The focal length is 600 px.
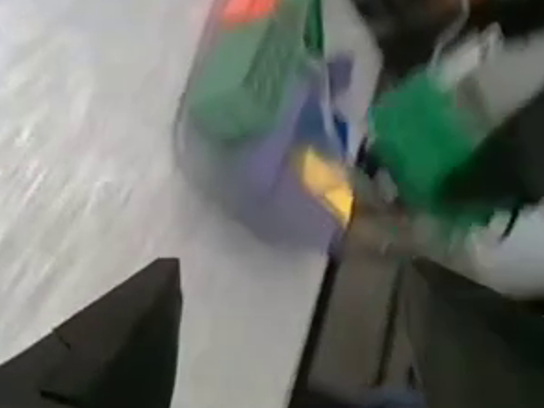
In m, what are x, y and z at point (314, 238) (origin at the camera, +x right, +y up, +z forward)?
(0.027, -0.022, 0.398)

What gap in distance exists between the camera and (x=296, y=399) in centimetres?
41.4

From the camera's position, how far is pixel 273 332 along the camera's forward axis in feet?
1.311

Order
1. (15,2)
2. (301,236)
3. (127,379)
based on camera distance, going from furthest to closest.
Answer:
(301,236), (15,2), (127,379)

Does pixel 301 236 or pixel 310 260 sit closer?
pixel 301 236

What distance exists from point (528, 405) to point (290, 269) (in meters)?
0.357

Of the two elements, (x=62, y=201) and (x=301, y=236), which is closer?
(x=62, y=201)

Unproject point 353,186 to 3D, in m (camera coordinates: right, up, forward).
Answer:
(0.058, 0.013, 0.440)

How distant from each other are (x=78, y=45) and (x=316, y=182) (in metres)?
0.170

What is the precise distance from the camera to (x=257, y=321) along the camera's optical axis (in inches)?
15.25

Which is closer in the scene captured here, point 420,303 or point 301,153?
point 420,303

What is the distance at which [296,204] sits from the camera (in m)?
0.367

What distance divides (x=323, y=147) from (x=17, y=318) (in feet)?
0.739

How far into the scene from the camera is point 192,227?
345 millimetres

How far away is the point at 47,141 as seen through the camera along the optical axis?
0.880 ft

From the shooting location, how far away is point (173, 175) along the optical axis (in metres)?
0.336

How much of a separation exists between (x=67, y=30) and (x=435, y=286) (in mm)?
249

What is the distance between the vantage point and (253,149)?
346 mm

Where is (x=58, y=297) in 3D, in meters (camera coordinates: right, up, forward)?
(-0.097, -0.042, 0.266)

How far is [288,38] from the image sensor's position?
344mm

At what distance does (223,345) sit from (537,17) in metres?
0.381

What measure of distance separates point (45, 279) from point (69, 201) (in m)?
0.038

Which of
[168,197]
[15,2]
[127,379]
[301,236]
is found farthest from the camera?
[301,236]
